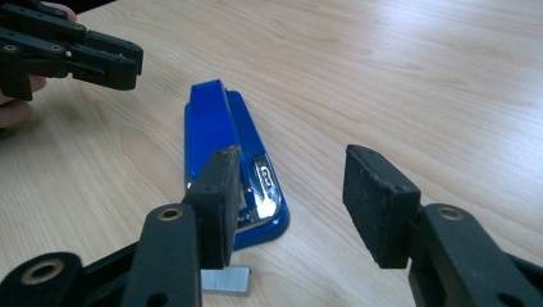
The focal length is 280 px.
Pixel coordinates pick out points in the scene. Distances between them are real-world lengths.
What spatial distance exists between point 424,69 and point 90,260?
0.959 feet

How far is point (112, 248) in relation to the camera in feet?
0.534

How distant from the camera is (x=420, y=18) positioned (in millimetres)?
315

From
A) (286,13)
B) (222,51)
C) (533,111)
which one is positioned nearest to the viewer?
(533,111)

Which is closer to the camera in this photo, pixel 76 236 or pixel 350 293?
pixel 350 293

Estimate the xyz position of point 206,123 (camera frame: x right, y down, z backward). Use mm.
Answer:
(-33, -15, -142)

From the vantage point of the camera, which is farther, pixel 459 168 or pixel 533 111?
pixel 533 111

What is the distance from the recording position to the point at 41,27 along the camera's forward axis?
0.189 metres

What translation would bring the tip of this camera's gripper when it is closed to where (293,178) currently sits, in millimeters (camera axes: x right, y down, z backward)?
(6, 10, -71)

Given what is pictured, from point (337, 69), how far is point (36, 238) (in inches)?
10.34

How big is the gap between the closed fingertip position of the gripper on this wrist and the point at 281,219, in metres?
0.052

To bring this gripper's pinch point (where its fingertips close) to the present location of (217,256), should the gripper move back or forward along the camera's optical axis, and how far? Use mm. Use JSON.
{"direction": "back", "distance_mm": 38}

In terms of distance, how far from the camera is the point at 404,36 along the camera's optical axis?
0.292 metres

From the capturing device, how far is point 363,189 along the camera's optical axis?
0.285 feet

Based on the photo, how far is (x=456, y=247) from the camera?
0.057 meters

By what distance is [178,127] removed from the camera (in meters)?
0.229

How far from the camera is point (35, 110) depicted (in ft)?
0.881

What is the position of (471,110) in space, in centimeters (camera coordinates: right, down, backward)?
(15.2, -3.2, -20.9)

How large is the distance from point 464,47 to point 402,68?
71 millimetres

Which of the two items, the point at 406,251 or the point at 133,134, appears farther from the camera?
the point at 133,134

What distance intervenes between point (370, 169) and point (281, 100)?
6.53 inches

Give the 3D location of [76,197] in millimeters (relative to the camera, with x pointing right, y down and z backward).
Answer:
(-134, 31, -191)

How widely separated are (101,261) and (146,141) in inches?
6.86

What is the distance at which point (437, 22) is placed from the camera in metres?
0.305

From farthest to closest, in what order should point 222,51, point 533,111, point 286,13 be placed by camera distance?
point 286,13 → point 222,51 → point 533,111

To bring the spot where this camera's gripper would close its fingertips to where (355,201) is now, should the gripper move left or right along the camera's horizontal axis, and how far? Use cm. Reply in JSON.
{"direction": "right", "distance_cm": 1.9}

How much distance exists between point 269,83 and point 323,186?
0.123 metres
